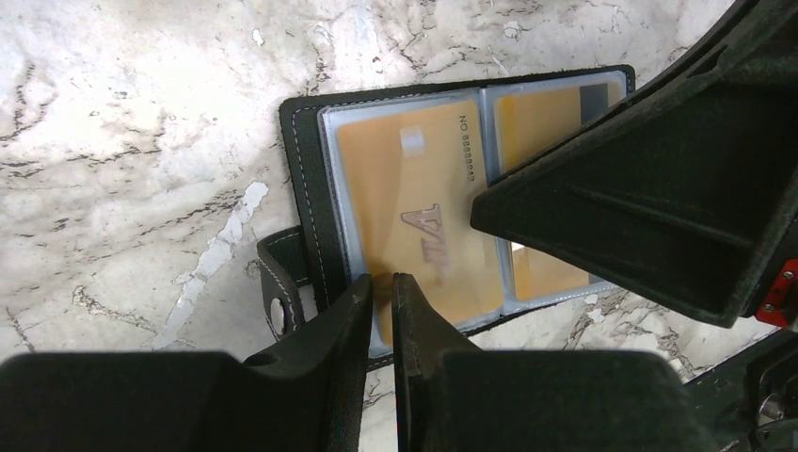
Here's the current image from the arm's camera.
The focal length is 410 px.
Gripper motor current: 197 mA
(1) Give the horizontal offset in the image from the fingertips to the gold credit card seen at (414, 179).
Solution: Right 12mm
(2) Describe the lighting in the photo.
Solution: Bright, with some glare on the surface.
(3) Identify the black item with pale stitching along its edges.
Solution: It is an open card holder with a snap strap.
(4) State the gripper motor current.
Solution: 197 mA
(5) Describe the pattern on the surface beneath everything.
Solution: It has a white marble look with dark, irregular veins.
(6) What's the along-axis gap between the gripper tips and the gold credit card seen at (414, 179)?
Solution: 28mm
